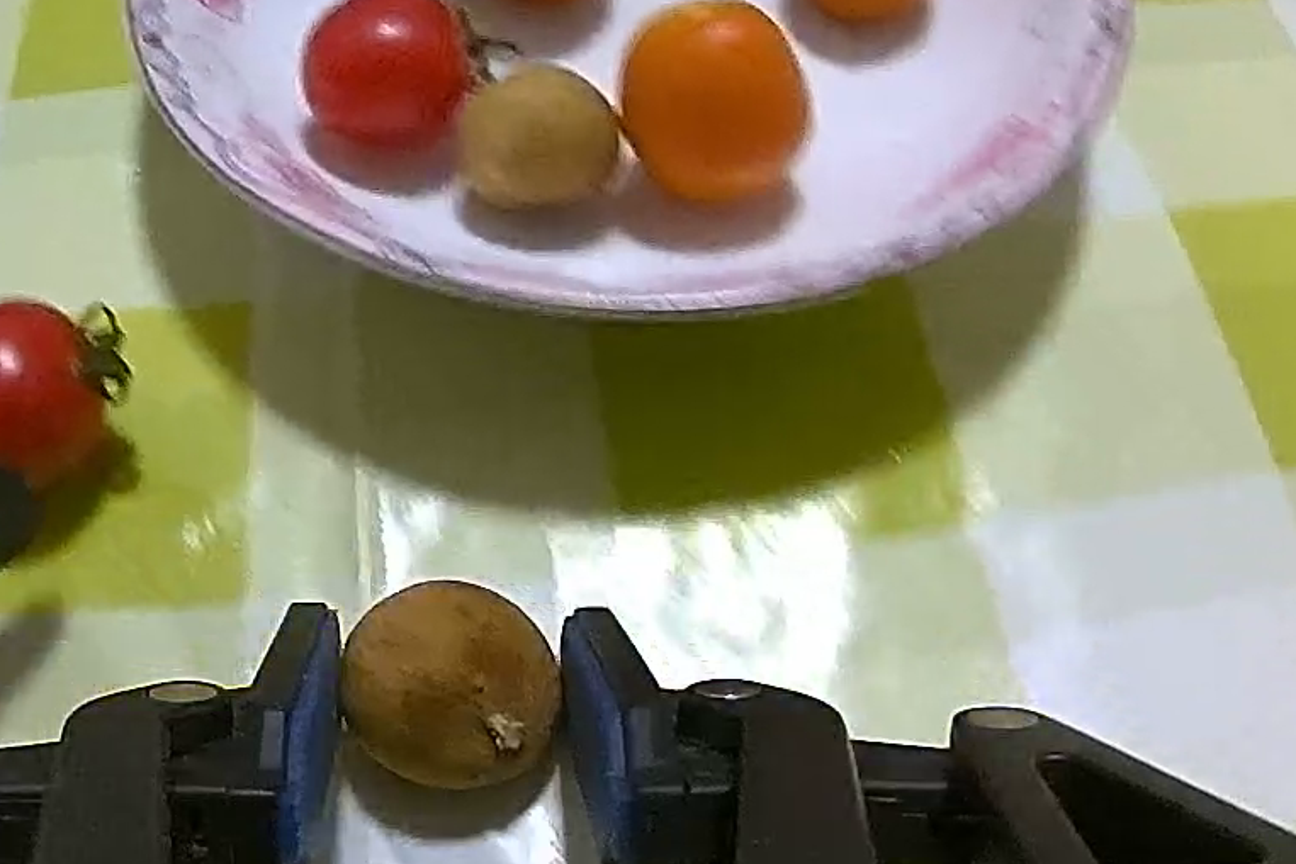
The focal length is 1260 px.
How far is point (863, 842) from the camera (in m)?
0.073
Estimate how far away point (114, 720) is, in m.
0.093
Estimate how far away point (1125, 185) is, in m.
0.216
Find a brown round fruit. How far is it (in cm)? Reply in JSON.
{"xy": [449, 679], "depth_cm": 13.6}
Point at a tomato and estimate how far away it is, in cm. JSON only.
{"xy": [14, 389], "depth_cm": 18.1}
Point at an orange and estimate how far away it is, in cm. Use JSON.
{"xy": [712, 82], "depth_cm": 19.3}
